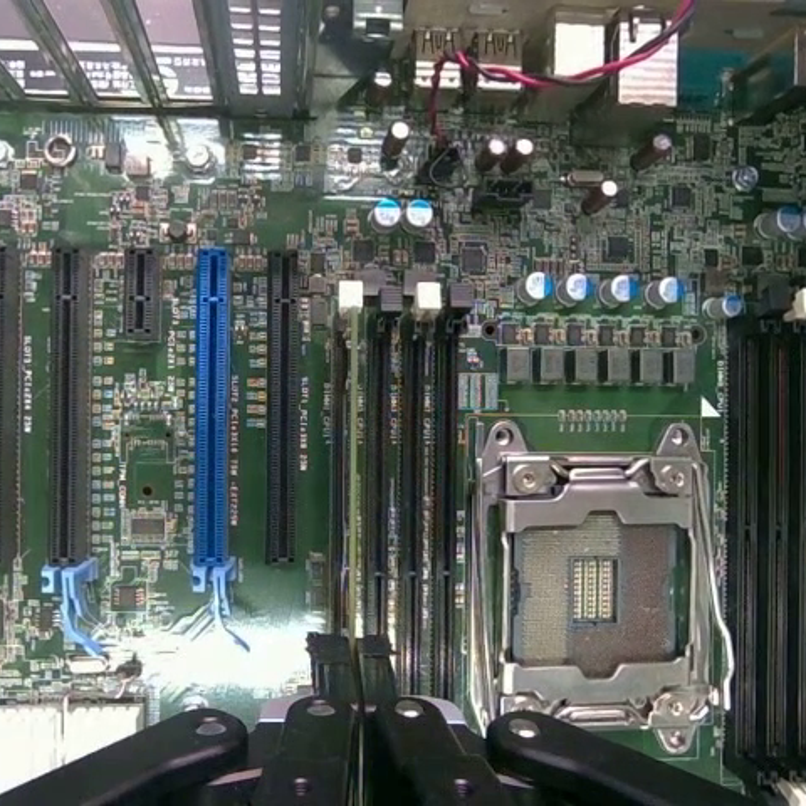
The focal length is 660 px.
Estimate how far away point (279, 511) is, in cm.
19.7
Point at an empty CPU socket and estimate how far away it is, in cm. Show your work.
Pixel: (598, 580)
Edge pixels: (597, 724), (602, 456)
Size in pixels = √((602 - 597)² + (724 - 456)²) = 268 px
Real size ≈ 8.2 cm
Depth = focal length · real size / size in pixels = 660 · 8.2 / 268 = 20.2 cm
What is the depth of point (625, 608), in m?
0.20
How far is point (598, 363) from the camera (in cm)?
20.3
